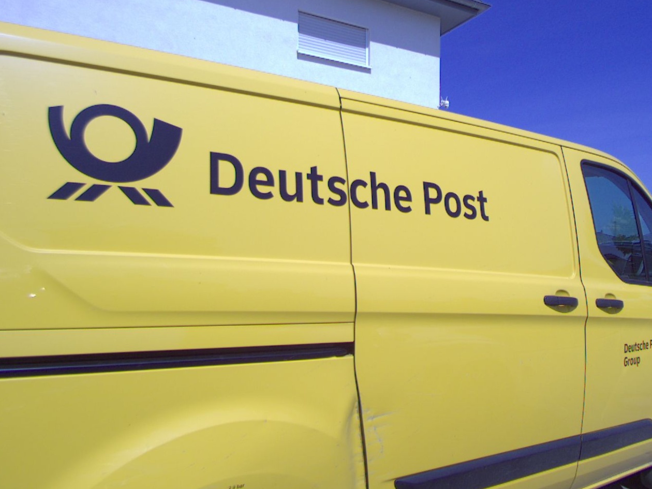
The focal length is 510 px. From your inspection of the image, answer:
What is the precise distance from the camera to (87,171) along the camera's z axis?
148cm

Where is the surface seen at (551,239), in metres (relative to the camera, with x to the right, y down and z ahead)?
(1.02, -0.02, 2.22)

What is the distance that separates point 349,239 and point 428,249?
0.30 metres

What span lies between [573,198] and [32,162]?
215 centimetres

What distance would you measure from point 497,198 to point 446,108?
42 cm

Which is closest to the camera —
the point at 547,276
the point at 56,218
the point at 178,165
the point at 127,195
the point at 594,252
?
the point at 56,218

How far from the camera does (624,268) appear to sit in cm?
285

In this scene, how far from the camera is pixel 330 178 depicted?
1.49 m

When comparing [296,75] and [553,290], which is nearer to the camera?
[296,75]

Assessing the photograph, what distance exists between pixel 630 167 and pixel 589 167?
1.72 feet

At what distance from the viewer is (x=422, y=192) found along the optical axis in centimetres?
184

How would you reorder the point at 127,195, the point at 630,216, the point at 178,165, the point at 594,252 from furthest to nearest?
the point at 630,216 > the point at 594,252 > the point at 178,165 > the point at 127,195

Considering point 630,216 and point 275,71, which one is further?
point 630,216

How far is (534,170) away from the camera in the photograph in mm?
2221

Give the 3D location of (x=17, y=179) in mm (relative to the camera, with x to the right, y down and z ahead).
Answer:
(-800, -164, 1397)

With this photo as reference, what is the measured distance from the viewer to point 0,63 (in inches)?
56.3

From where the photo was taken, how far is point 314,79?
63.3 inches

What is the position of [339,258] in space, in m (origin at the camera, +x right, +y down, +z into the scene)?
(0.05, 0.04, 1.66)

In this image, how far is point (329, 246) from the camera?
4.81ft

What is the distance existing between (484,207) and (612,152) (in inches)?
40.1

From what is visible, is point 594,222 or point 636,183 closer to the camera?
point 594,222

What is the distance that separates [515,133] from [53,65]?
70.7 inches

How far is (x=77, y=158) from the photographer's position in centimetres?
147
